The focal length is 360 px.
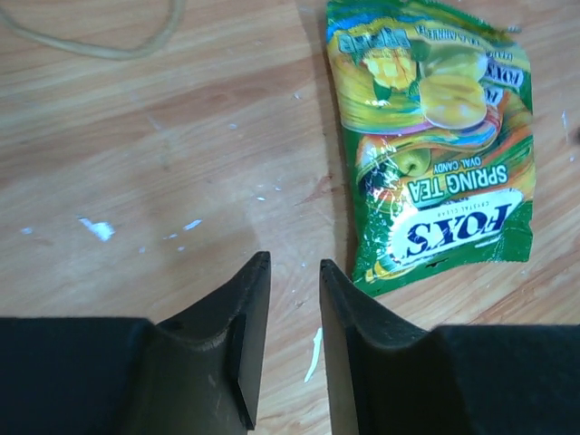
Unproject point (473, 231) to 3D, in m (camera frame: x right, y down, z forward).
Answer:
(0.108, 0.007, 0.214)

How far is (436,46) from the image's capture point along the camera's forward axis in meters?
0.20

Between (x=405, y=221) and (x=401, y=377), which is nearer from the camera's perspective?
(x=401, y=377)

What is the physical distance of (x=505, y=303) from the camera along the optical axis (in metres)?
0.27

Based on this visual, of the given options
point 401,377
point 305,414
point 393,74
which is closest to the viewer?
point 401,377

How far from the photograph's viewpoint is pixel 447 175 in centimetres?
19.9

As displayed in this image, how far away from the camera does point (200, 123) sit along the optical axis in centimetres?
17.6

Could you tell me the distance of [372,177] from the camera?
186mm

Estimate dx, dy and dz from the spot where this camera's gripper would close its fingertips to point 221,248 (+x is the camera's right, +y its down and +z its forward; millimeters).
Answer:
(-38, -4, 37)

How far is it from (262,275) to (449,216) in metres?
0.13

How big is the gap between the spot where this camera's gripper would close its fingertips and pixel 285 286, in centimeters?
5.6

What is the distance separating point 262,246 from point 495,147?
0.15m

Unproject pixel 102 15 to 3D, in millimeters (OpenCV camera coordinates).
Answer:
(-86, -92, 156)

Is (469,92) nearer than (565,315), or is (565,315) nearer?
(469,92)

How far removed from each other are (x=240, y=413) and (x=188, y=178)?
0.12 metres

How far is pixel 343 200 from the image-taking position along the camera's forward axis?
0.21 metres

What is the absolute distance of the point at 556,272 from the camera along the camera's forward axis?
0.950 feet

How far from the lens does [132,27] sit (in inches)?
6.34

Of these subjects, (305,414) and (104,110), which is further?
(305,414)

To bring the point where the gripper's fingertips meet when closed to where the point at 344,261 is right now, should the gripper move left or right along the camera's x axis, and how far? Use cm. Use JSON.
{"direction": "right", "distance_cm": 3.0}

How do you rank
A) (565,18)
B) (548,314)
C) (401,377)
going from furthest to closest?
(548,314), (565,18), (401,377)

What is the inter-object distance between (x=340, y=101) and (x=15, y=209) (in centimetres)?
16.0

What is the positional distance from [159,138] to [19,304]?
97 millimetres

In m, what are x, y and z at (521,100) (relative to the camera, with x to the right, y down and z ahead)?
(0.139, -0.074, 0.215)

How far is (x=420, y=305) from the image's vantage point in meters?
0.24

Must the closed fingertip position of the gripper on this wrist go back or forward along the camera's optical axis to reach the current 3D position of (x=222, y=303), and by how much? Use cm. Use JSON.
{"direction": "back", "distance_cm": 5.7}

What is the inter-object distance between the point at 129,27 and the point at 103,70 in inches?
0.91
